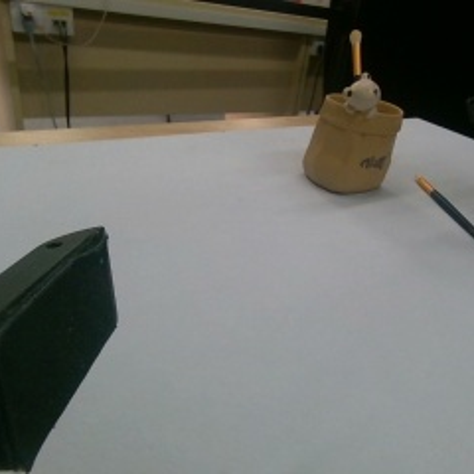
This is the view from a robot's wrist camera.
What's the spatial distance between the tan pouch-shaped cup seen at (354,137) and the pencil seen at (421,180)? Tell me briefly.
Around 4.7 in, point to point.
Tell me if the tan pouch-shaped cup seen at (354,137) would slide into a 7 in opening without touching the sides. Answer yes or no.
Yes
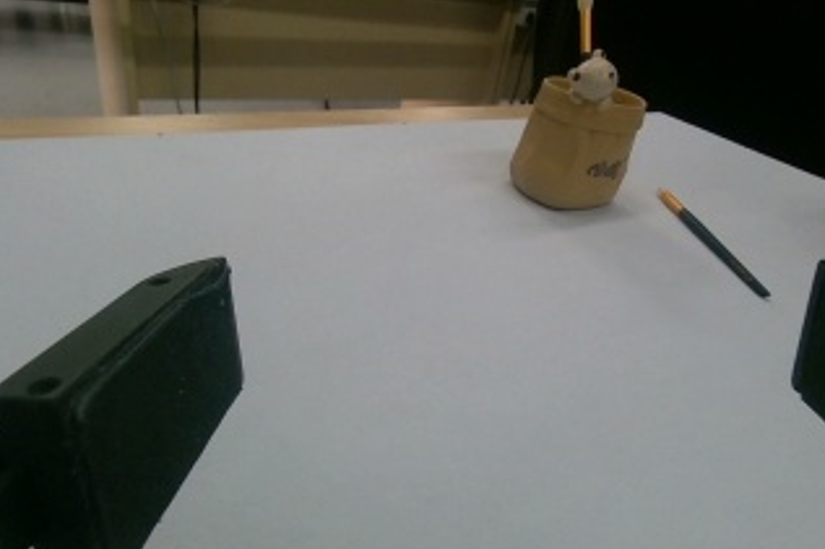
What's the spatial distance between the tan pouch-shaped cup seen at (571,160) and the pencil seen at (667,196)? Tell me briefly.
Around 4.5 in, point to point.
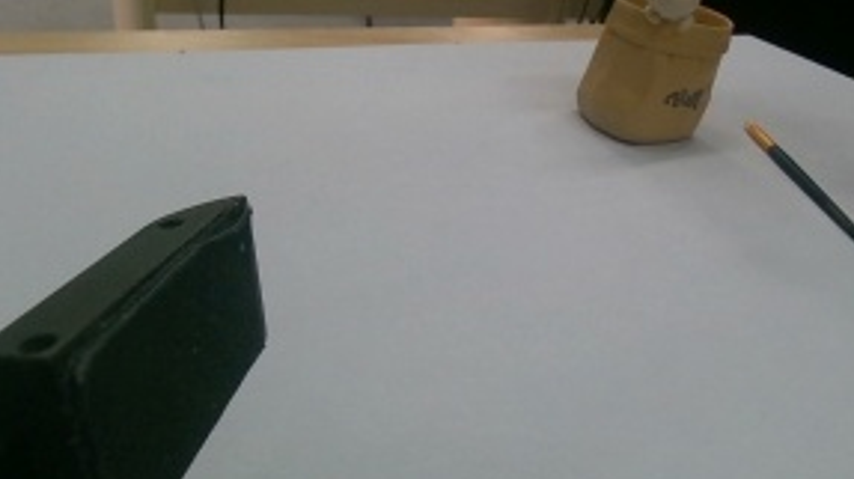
What's the spatial distance between the tan pouch-shaped cup seen at (644,90) and the pencil seen at (754,129)? Tell me briefly.
Around 4.5 in, point to point.
